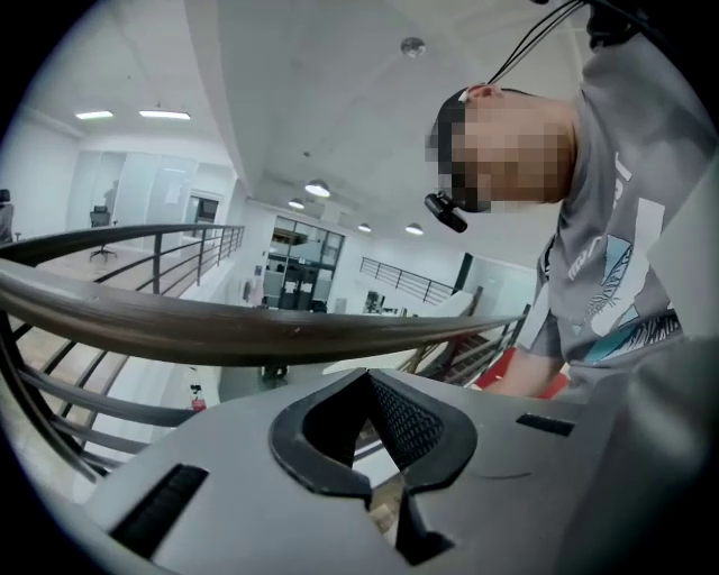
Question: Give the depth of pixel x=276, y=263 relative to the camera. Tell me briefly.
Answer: Pixel x=276, y=263 sits about 7.77 meters away.

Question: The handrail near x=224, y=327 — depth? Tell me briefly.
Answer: I'd say 0.20 meters.

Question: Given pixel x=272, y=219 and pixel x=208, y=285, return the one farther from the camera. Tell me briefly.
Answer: pixel x=272, y=219

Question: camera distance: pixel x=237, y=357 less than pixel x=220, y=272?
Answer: Yes.

